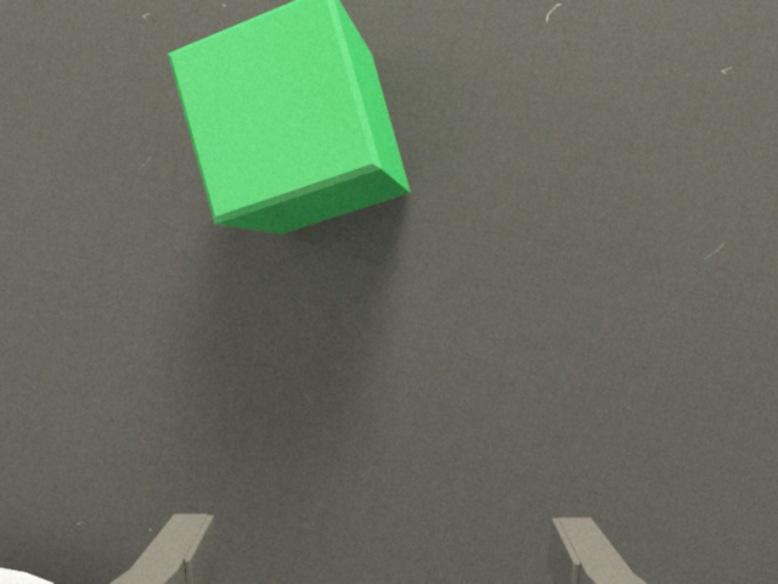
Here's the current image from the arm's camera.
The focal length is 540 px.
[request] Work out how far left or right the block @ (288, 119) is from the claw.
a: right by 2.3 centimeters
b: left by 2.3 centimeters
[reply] b
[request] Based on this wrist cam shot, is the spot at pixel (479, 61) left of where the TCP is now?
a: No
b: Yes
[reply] a
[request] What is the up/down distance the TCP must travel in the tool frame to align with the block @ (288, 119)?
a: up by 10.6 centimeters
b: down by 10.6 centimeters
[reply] a
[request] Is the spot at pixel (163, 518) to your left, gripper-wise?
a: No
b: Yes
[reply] b
